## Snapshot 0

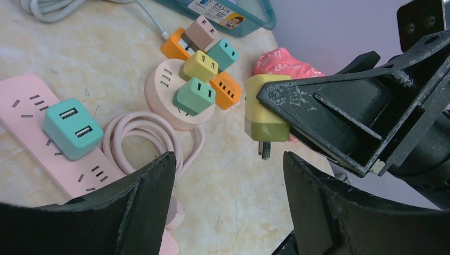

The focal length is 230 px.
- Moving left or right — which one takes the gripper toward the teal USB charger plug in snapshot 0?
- Left
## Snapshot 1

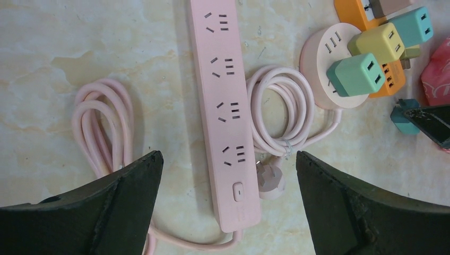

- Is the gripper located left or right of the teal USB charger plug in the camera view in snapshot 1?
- Left
